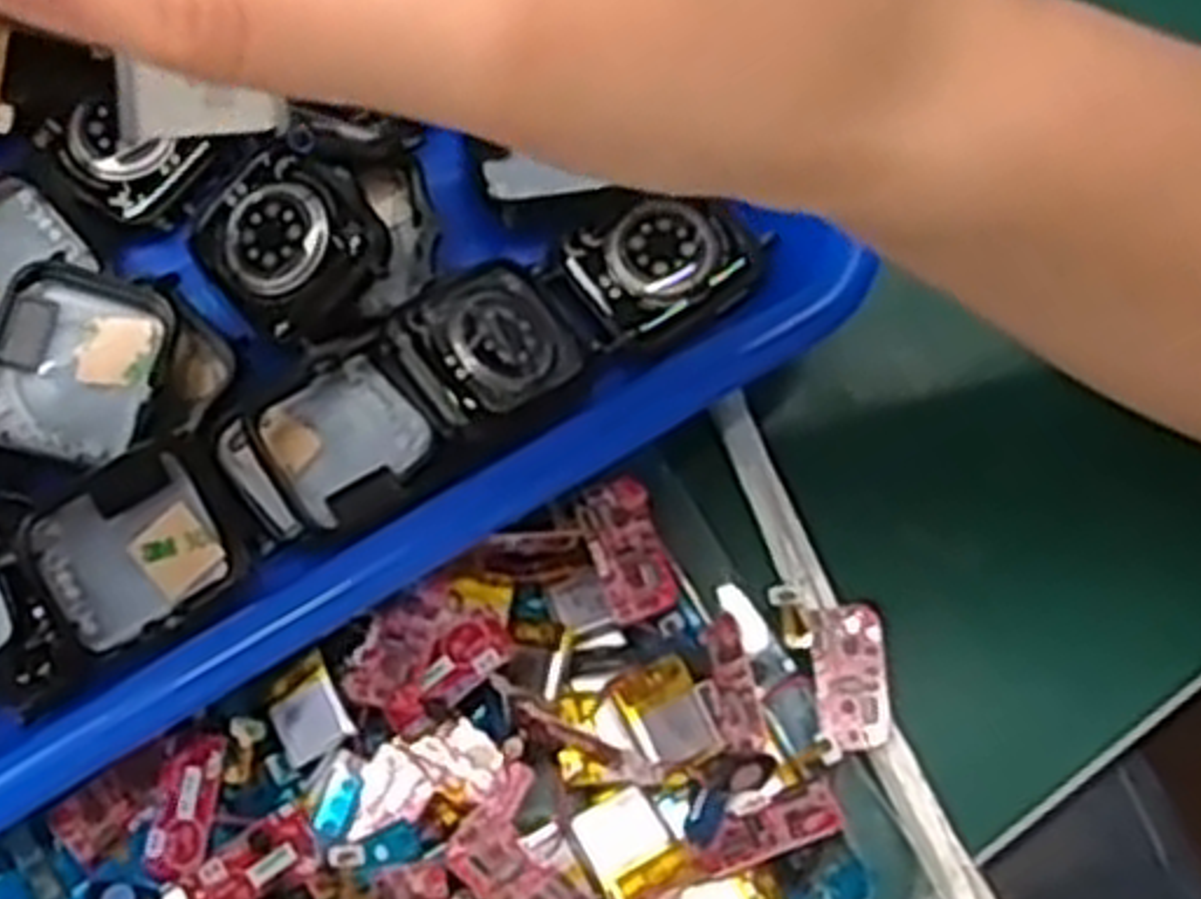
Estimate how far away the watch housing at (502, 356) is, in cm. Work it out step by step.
Endpoints: (445, 281), (539, 413)
Physical span ≈ 3.4 cm
Span in pixels = sqrt((539 - 445)^2 + (413 - 281)^2) = 162 px
Focal length ≈ 1560 px
Distance = focal length * physical span / span in pixels = 1560 * 3.4 / 162 = 32.7 cm
